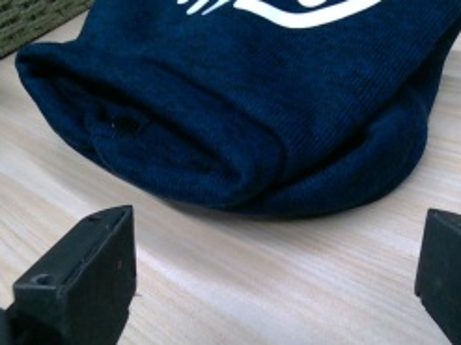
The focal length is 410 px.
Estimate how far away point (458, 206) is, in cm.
16.0
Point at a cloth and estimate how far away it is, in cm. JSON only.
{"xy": [237, 88], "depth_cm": 17.0}
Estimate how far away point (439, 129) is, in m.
0.191
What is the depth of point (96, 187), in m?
0.211
